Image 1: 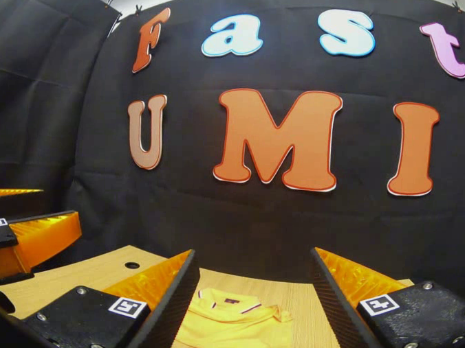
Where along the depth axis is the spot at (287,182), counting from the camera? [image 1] ~59.9cm
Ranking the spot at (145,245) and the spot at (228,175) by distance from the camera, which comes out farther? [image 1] the spot at (145,245)
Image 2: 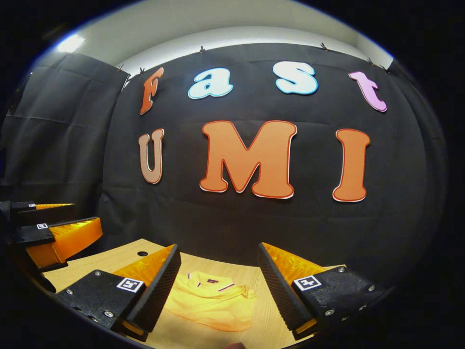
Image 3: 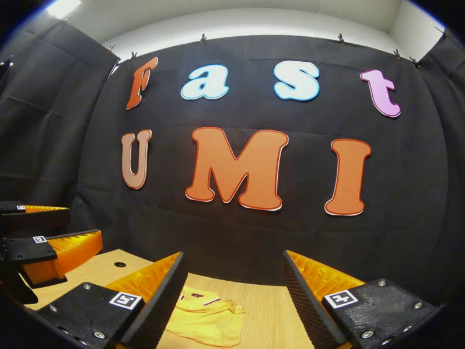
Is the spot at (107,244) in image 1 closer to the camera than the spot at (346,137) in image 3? no
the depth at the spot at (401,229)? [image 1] ~47.3cm
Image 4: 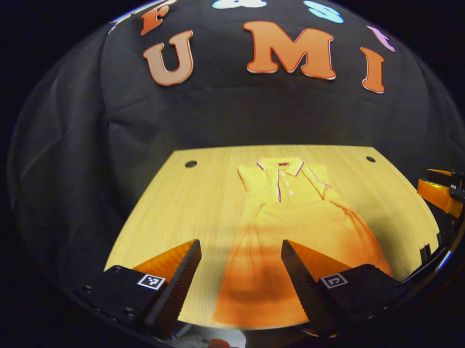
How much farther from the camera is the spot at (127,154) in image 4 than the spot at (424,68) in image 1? 28.4cm
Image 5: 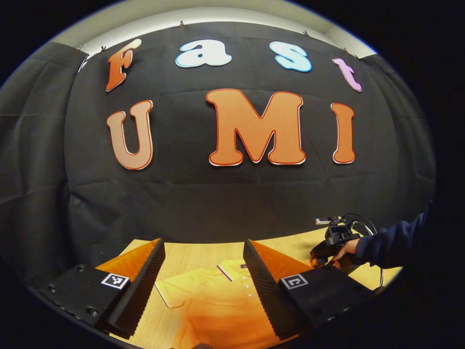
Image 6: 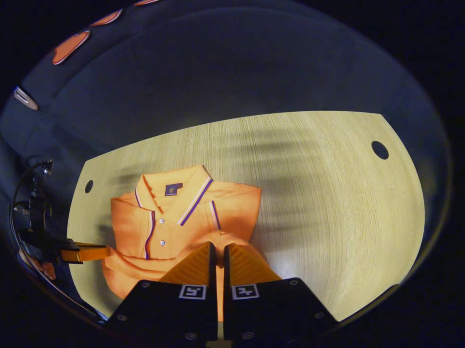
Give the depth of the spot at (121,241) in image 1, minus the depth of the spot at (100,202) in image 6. 52.0cm
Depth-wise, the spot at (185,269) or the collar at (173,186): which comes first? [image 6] the spot at (185,269)
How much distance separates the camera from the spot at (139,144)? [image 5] ~52.4cm
